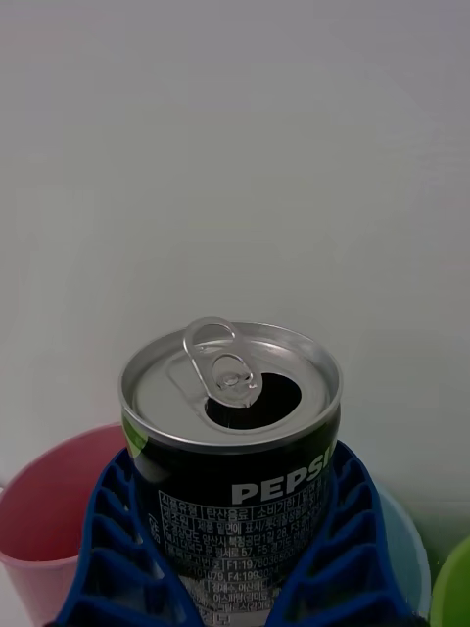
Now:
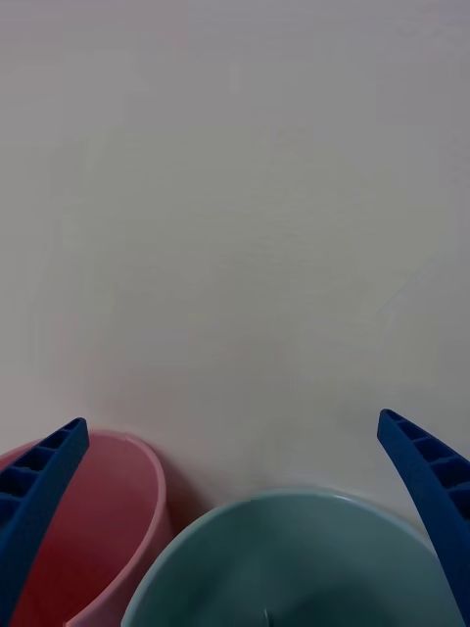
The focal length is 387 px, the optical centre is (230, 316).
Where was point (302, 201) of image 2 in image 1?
[276, 245]
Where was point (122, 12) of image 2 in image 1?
[157, 129]
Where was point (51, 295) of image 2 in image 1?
[106, 316]
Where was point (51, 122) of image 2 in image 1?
[109, 196]
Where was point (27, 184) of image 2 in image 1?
[91, 237]
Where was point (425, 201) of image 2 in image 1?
[353, 243]
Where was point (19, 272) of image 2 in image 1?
[82, 300]
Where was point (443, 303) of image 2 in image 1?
[373, 310]
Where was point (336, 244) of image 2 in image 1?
[300, 273]
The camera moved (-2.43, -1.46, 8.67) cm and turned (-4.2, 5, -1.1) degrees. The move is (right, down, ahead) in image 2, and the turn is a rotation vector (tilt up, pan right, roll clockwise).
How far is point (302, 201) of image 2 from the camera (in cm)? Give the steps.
Match in image 1: (276, 245)
Lens distortion: small
With the camera's turn undone = (276, 245) rotated by (4.2, -5, 1.1) degrees = (244, 216)
Parallax in x = 244 - 302 = -58 px
Pixels from centre = 244 - 230 = 14 px
Depth = (focal length × move right - pixels from centre × move ahead) / parallax = (387 × (-2.43) - 14 × 8.67) / (-58) = (-940.41 - 121.38) / (-58) = -1061.79 / (-58) = 18.3 cm
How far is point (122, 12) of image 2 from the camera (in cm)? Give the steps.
Match in image 1: (157, 129)
Lens distortion: too large to triangulate
Depth ≈ 18.4 cm
